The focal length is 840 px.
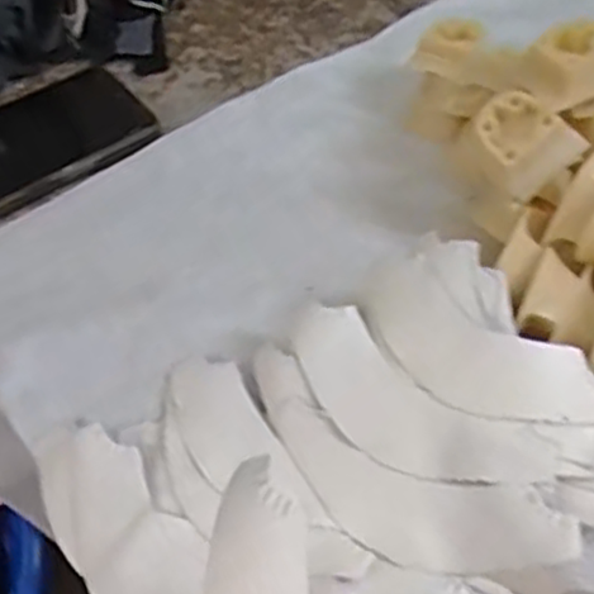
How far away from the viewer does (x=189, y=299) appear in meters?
0.393

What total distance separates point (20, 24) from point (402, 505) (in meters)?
0.374

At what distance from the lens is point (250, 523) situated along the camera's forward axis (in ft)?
0.732

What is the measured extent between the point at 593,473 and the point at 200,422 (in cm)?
15.2

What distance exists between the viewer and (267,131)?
1.480ft

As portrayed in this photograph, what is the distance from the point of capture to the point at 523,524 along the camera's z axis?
0.947ft

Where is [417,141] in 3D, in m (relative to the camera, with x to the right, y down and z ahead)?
(0.065, -0.084, 0.447)

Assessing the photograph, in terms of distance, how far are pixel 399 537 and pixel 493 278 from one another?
0.103 meters

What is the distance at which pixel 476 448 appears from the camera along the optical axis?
0.303 meters

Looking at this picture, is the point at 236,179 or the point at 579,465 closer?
the point at 579,465

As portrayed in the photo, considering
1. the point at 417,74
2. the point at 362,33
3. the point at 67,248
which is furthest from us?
the point at 362,33

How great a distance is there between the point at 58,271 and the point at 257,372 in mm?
121

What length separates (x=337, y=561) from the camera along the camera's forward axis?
29.8 cm

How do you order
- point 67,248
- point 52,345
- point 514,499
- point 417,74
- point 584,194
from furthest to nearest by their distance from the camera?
point 417,74, point 67,248, point 52,345, point 584,194, point 514,499

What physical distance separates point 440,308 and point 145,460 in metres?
0.129

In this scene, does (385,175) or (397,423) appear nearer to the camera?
(397,423)

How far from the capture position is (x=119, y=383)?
36.3 cm

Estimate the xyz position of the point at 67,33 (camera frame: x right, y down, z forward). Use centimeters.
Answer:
(-14.2, -16.4, 52.2)

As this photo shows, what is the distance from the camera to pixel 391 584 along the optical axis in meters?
0.291

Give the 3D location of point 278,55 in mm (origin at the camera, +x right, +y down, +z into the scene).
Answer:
(-12, -150, 516)

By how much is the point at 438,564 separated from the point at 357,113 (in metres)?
0.259

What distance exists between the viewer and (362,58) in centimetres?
49.6
